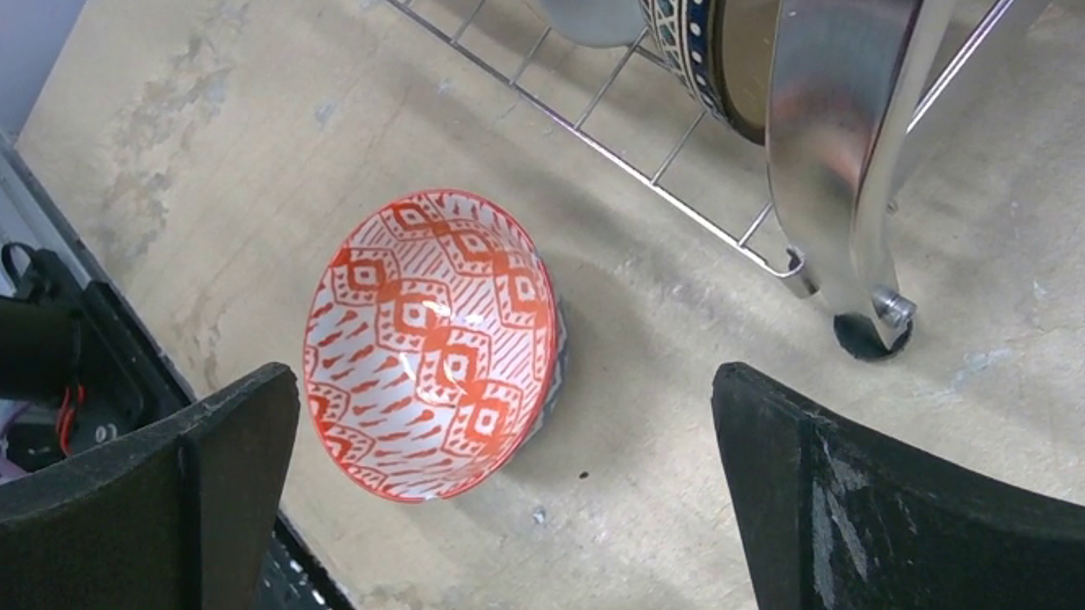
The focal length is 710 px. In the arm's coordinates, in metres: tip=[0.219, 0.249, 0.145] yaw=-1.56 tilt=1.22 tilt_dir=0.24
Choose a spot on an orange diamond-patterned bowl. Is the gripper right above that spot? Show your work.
Orange diamond-patterned bowl: pixel (434, 323)
Where the gripper would land: (706, 423)
Error right in the image: about -0.112 m
Error up in the image: about 0.048 m
Image right, in the arm's axes = (cos(yaw), sin(yaw)) = (cos(-1.56), sin(-1.56)) = (0.011, -1.000)
Image up, in the arm's axes = (-sin(yaw), cos(yaw)) = (1.000, 0.011)
Move = error right * image right + error up * image up = -0.112 * (0.011, -1.000) + 0.048 * (1.000, 0.011) = (0.047, 0.113) m
New position = tip + move = (0.219, 0.249) + (0.047, 0.113) = (0.266, 0.362) m
Distance to move = sqrt(0.047^2 + 0.113^2) = 0.122 m
Lined up (within 0.02 m)? 0.122 >= 0.02, so no
